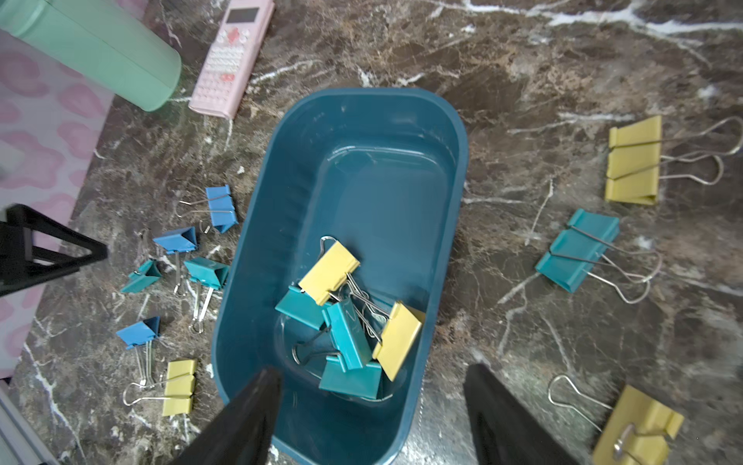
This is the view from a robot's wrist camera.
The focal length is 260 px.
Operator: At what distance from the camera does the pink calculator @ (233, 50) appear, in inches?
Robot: I'd estimate 13.7 inches.
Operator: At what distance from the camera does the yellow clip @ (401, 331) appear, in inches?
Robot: I'd estimate 8.0 inches.
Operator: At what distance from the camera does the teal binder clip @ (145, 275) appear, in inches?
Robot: I'd estimate 13.5 inches.
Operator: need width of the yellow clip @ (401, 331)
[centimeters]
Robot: Around 2.5 centimeters across.
